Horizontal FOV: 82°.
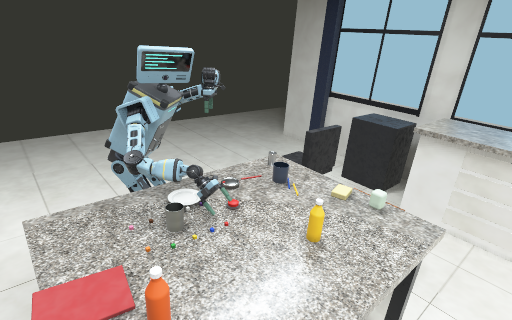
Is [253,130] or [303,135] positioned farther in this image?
[253,130]

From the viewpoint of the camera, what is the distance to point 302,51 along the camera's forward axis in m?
4.820

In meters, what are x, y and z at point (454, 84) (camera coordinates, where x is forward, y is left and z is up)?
(3.343, -2.237, 0.851)

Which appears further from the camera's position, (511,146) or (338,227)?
(511,146)

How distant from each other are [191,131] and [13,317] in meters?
3.840

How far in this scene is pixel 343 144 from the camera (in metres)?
4.589

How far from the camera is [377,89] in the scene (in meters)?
4.004

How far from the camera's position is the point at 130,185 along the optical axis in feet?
6.468

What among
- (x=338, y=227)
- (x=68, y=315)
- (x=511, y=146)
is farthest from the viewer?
(x=511, y=146)

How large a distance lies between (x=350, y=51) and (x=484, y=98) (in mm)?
1742

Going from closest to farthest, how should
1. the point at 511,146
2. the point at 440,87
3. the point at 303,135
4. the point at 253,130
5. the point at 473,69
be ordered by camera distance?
the point at 511,146 < the point at 473,69 < the point at 440,87 < the point at 303,135 < the point at 253,130

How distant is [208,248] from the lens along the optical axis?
123.7cm

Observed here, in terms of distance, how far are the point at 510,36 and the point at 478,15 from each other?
0.381 meters

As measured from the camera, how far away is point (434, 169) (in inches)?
111.47

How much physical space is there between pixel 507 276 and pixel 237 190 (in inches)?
91.32

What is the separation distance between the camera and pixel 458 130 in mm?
2833

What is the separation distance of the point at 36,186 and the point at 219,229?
2.787 metres

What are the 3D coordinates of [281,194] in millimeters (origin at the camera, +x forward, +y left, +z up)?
(1718, -148, -200)

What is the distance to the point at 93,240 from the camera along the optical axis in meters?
1.233

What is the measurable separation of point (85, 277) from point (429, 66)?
3899 mm

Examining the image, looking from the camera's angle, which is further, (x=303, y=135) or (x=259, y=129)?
(x=259, y=129)

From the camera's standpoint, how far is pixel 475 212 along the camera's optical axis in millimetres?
2645

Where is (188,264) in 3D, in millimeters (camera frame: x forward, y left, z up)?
(1143, 260, -403)
